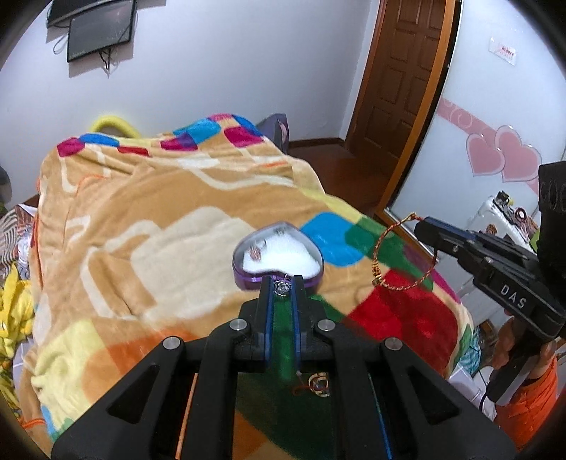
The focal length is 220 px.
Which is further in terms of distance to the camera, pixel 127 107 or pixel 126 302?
pixel 127 107

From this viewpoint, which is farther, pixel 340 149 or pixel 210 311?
pixel 340 149

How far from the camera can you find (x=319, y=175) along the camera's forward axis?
64.22 inches

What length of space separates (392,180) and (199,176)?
3.641 ft

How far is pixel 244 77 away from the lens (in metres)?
1.192

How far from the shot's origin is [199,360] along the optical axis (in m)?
0.063

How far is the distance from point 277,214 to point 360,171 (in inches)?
66.85

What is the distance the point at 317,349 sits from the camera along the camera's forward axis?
0.229 feet

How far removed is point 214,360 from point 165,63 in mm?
1421

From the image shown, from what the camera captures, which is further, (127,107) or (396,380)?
(127,107)

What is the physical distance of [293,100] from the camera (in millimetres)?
1533

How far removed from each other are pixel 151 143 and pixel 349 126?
191.9 centimetres

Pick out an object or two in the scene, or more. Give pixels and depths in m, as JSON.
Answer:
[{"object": "bed", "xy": [169, 219], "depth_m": 0.284}]

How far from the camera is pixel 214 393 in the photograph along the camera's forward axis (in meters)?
0.045

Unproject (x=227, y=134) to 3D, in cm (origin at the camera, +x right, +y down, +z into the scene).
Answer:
(-18.4, -30.8, 65.3)

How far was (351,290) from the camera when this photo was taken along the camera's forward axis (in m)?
0.239

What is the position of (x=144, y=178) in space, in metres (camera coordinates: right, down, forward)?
(-0.237, -0.084, 0.312)

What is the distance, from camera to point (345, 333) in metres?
0.073
